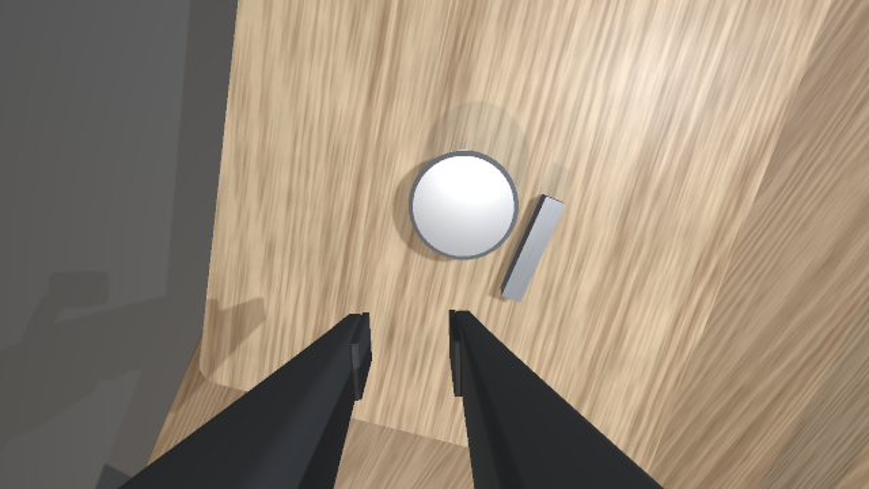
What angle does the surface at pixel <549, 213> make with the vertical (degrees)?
89
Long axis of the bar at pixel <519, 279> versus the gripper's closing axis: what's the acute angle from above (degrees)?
67
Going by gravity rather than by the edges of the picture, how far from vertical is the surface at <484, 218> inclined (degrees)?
90
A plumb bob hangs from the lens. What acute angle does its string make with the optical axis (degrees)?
13
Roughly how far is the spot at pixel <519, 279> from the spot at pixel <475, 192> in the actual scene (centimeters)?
8.1
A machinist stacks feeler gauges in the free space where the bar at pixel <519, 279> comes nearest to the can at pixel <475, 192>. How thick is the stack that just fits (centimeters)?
1.5
